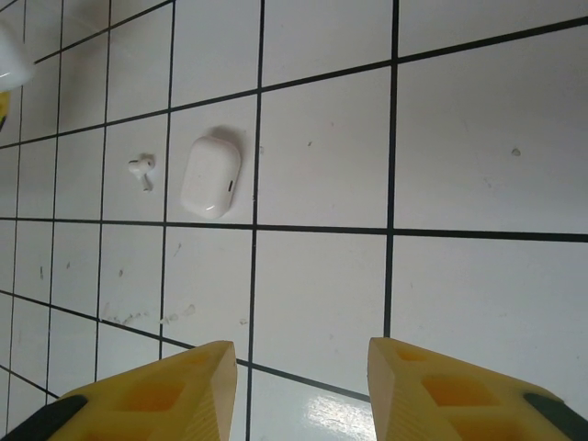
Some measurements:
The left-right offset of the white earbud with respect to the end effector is six inches left.
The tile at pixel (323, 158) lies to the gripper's right.
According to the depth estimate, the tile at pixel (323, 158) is nine inches from the camera.
